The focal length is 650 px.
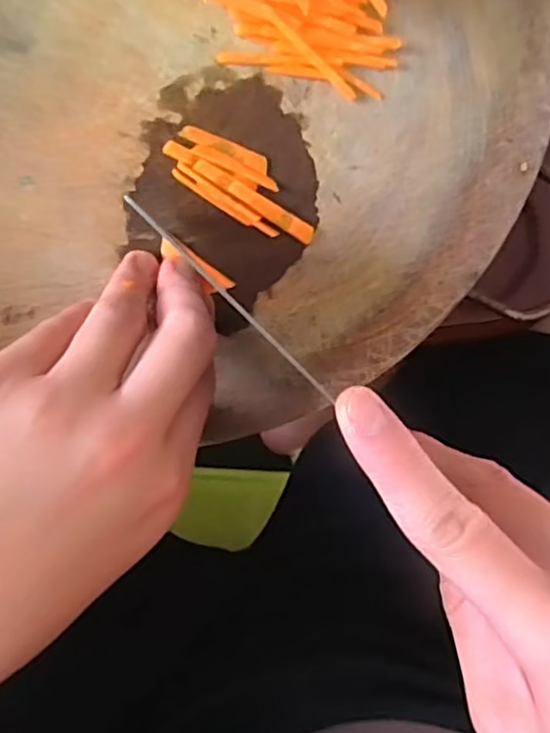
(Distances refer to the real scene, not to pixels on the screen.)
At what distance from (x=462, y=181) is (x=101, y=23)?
0.162 m

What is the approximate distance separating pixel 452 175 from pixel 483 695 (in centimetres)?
19.6

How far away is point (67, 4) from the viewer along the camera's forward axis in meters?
0.238

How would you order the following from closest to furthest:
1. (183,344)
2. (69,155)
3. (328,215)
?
(183,344) → (69,155) → (328,215)

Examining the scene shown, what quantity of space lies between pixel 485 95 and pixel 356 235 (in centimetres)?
8.0

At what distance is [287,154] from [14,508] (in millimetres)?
174

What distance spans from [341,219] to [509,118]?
84 millimetres

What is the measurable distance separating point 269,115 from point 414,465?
0.154 m

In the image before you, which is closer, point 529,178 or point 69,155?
point 69,155

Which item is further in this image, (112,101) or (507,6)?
(507,6)

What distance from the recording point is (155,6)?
0.247 meters

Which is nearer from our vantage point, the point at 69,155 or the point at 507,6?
the point at 69,155

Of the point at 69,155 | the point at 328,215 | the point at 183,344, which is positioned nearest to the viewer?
the point at 183,344

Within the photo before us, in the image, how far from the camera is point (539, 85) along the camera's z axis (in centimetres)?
28.3

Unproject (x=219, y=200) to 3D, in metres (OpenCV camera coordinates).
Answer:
(-0.023, -0.067, 0.258)

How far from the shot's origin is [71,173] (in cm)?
24.9

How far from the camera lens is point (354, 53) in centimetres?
26.1

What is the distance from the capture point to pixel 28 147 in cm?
24.3

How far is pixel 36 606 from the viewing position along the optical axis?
0.182 m

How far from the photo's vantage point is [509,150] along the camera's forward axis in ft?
0.927

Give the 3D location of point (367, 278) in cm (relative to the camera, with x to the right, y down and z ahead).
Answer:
(3.8, -3.8, 28.0)

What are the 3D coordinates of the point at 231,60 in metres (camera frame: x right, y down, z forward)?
(-0.017, -0.123, 0.254)

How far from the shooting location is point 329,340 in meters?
0.284
